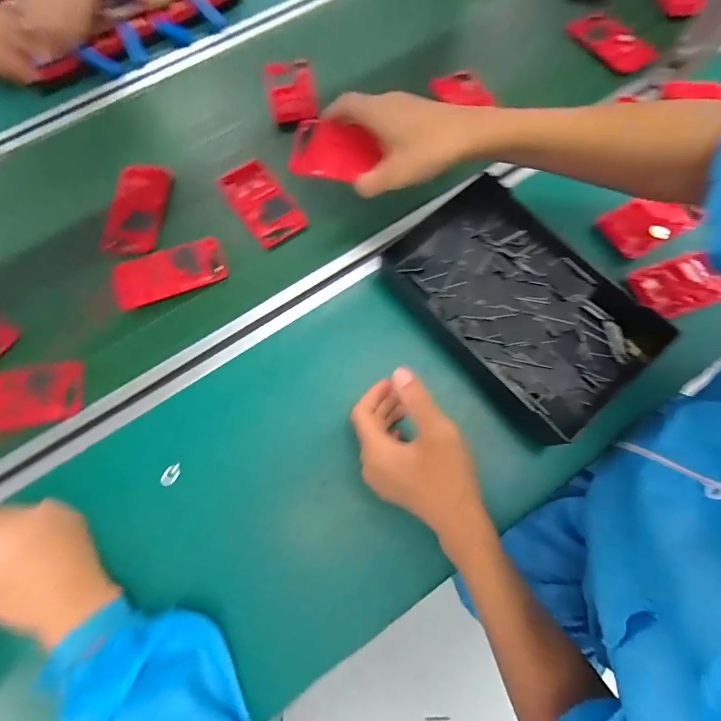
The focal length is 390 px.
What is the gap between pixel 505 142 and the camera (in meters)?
0.35

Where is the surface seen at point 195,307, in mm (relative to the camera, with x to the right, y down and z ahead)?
(-192, -62, 458)

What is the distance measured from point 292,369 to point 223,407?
0.276 ft

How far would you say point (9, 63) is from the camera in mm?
559

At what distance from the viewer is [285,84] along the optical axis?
549 mm

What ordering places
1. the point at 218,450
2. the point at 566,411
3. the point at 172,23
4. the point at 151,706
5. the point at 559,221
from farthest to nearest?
the point at 172,23, the point at 559,221, the point at 218,450, the point at 566,411, the point at 151,706

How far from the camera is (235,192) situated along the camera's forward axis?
0.50m

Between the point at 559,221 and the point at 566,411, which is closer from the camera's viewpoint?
the point at 566,411

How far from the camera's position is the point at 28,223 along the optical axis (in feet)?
2.01

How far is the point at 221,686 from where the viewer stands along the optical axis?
0.32m

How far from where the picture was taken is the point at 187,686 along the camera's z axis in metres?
0.31

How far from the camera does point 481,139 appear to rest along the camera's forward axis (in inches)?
13.79

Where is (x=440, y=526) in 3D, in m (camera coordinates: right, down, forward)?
(0.065, 0.135, 0.321)

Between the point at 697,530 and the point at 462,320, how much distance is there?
240 millimetres

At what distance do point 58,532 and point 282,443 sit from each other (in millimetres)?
209

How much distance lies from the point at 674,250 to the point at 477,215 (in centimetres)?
24.1

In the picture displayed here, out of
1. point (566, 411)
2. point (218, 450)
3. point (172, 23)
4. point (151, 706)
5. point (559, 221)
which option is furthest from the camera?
point (172, 23)

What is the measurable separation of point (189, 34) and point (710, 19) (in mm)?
720

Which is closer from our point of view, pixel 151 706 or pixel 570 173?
pixel 151 706

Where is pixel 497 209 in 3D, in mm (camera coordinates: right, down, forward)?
(150, -166, 432)

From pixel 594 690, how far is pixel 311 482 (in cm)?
29.0

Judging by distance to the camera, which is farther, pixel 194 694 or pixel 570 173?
pixel 570 173

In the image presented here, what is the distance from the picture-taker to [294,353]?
443 millimetres
